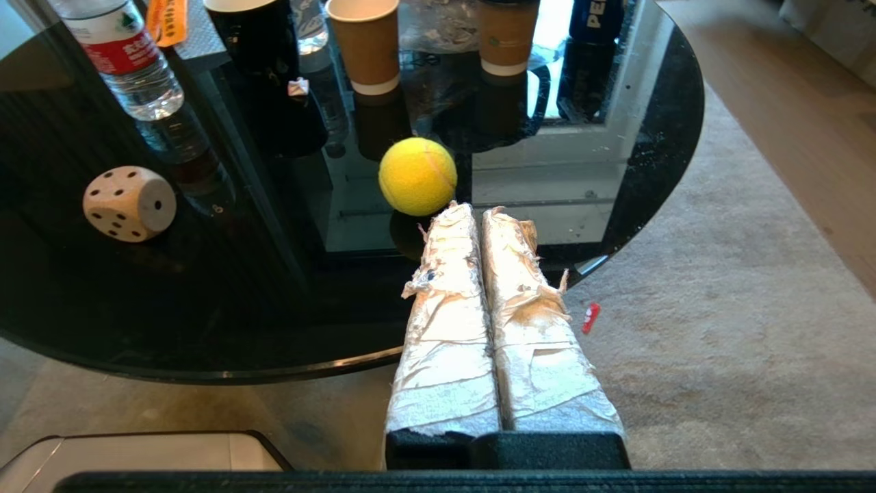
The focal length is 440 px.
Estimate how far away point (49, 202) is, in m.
0.43
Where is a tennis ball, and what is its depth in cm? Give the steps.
Location: (417, 177)
Opposite edges: (389, 205), (446, 148)
Apparent span = sqrt((446 - 389)^2 + (205 - 148)^2) = 81 px
Actual span ≈ 6.7 cm
Distance = focal length * actual span / apparent span = 440 * 6.7 / 81 = 36.4 cm
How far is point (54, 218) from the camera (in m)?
0.42
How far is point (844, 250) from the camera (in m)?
0.88
